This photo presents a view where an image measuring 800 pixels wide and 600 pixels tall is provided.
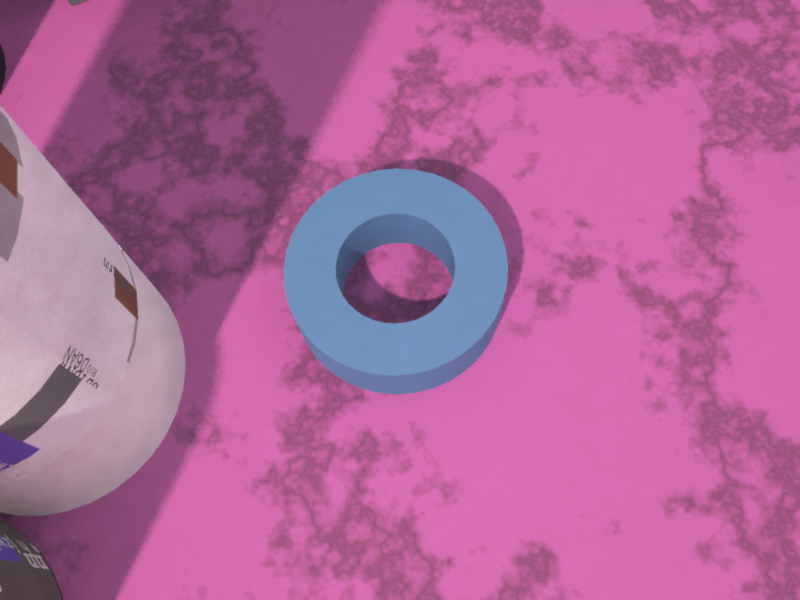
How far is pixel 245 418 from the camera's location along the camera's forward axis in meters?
0.230

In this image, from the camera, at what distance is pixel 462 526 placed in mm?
217

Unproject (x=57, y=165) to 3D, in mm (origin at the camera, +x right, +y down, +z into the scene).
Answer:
(-107, -42, 262)

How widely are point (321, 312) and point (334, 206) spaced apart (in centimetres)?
3.1

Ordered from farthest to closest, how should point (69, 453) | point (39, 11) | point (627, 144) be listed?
point (39, 11) → point (627, 144) → point (69, 453)

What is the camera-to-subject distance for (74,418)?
0.595 ft

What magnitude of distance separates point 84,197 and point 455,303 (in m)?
0.122

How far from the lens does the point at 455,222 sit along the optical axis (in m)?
0.228

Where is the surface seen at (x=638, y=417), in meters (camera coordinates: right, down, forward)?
(0.064, 0.032, 0.225)

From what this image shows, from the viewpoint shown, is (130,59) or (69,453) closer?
(69,453)

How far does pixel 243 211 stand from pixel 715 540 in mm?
160

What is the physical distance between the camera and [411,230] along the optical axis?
23.8cm

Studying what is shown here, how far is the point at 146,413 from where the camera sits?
0.697 ft

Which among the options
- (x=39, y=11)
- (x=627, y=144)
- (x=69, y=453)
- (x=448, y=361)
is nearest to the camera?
(x=69, y=453)

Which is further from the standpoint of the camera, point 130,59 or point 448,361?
point 130,59

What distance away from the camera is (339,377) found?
0.763 ft

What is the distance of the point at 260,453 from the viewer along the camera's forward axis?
22.6 centimetres

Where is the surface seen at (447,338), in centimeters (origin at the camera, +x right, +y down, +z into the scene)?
(1.2, 1.0, 21.6)

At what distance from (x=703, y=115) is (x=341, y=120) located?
0.368ft

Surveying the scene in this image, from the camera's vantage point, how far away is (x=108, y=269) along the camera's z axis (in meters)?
0.183

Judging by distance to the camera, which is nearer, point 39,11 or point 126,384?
point 126,384

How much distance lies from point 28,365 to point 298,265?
8.4 centimetres

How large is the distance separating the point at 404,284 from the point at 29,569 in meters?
0.121
